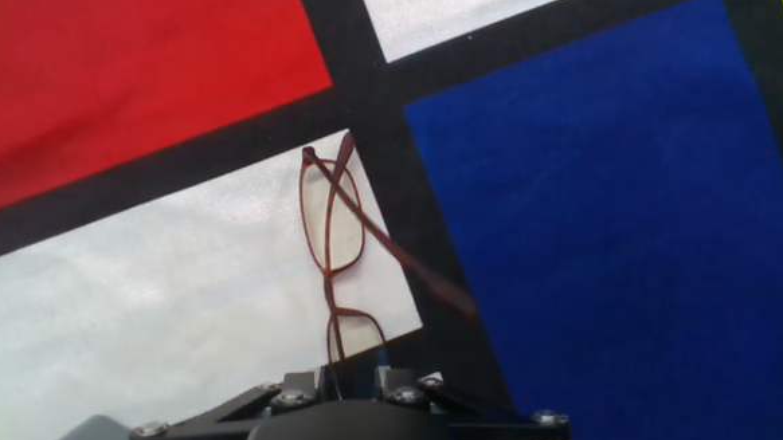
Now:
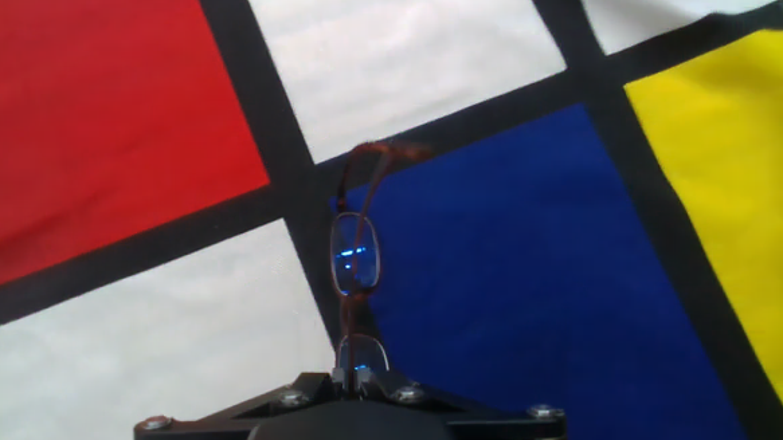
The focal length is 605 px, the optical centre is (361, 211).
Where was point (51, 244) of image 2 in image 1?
[75, 154]
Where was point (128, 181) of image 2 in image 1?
[162, 79]
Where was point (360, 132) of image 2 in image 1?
[443, 21]
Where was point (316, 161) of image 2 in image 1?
[389, 59]
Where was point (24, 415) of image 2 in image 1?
[58, 348]
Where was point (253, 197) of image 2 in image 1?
[312, 103]
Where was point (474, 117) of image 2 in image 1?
[585, 5]
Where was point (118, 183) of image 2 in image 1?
[150, 80]
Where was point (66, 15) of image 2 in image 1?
out of view
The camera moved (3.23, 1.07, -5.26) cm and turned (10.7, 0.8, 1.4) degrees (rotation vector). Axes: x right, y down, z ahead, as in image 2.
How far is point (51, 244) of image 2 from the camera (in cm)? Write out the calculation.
In image 1: (75, 154)
Lens distortion: small
Corrected for the turn = (75, 154) rotated by (-10.7, -0.8, -1.4) degrees = (64, 274)
Disparity in y = 274 - 244 = 30 px
Pixels from centre = 274 - 211 = 63 px
Depth = (focal length × move down - pixels from centre × move ahead) / disparity = (605 × 1.07 - 63 × (-5.26)) / 30 = (647.35 - (-331.38)) / 30 = 978.73 / 30 = 32.6 cm
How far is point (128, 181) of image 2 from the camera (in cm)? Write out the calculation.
In image 1: (162, 79)
Lens distortion: small
Corrected for the turn = (162, 79) rotated by (-10.7, -0.8, -1.4) degrees = (155, 199)
Disparity in x = 155 - 128 = 27 px
Pixels from centre = 155 - 361 = -206 px
Depth = (focal length × move right - pixels from centre × move ahead) / disparity = (605 × 3.23 - (-206) × (-5.26)) / 27 = (1954.15 - 1083.56) / 27 = 870.59 / 27 = 32.2 cm
